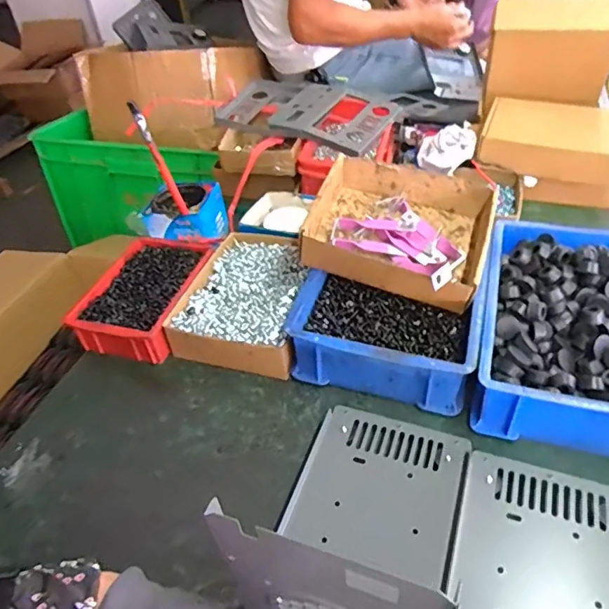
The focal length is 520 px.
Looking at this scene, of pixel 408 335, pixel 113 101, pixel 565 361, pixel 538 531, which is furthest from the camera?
pixel 113 101

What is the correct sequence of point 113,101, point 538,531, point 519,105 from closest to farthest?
point 538,531
point 519,105
point 113,101

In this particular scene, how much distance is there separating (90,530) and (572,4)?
3.444ft

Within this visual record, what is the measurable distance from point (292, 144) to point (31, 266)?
61.0 centimetres

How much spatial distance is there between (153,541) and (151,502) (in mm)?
43

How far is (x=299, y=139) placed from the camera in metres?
0.88

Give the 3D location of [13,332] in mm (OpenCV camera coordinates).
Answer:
(-559, 55, 1006)

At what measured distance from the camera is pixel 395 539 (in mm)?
473

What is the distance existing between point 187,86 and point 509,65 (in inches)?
27.16

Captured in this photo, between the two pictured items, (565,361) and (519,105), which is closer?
(565,361)

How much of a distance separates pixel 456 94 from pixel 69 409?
106.8cm

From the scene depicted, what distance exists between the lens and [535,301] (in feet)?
1.90

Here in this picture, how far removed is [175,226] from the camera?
2.540ft

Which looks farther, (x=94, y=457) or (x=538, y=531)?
(x=94, y=457)

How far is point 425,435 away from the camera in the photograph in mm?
552

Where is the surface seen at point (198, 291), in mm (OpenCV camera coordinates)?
(-143, -18, 709)

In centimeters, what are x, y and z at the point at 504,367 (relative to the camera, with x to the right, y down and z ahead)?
(20.4, 6.5, 53.5)

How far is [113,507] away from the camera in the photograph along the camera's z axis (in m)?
0.54

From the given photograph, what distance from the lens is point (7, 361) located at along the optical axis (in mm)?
1003

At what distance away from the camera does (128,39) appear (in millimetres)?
1381

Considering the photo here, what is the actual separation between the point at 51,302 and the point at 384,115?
739 mm

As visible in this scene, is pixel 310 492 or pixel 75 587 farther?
pixel 310 492

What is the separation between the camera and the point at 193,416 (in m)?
0.61
